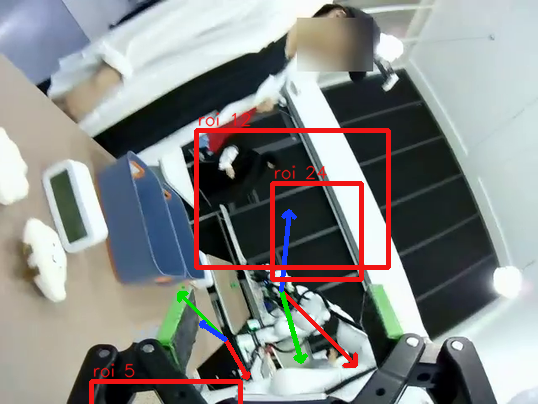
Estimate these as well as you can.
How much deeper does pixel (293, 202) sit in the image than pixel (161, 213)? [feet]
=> 11.5 ft.
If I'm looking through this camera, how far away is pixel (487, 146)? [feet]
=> 11.7 ft.
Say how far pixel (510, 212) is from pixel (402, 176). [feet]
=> 5.9 ft.
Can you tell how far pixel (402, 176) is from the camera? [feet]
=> 14.0 ft.
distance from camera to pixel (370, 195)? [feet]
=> 13.8 ft.
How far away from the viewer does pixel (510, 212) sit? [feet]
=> 11.2 ft.
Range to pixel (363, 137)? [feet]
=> 14.5 ft.
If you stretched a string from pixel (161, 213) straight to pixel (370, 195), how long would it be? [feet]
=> 12.7 ft.
